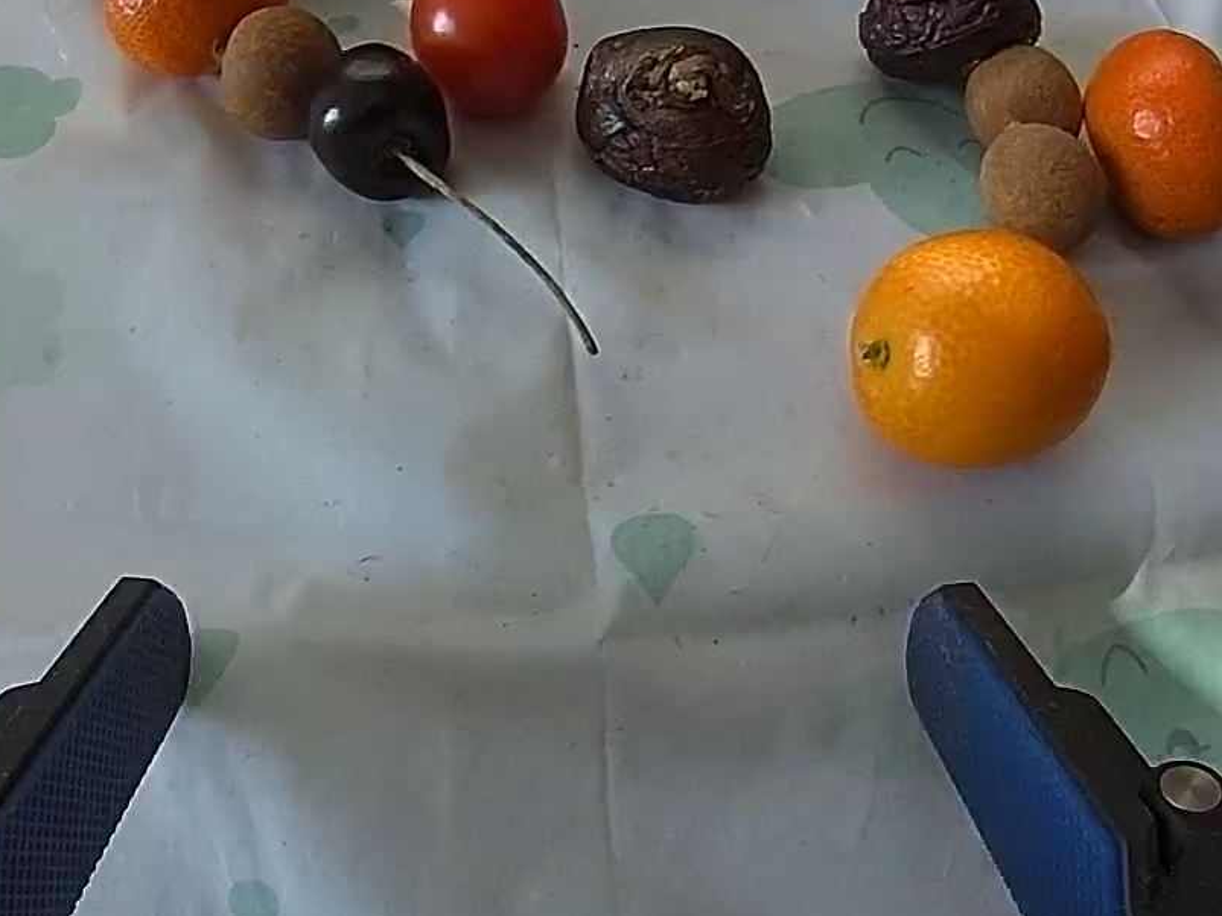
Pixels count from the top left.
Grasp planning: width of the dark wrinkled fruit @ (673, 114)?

0.034 metres

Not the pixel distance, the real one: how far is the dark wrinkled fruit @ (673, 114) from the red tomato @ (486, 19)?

0.038 metres

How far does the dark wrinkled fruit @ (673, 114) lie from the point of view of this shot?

0.154 metres

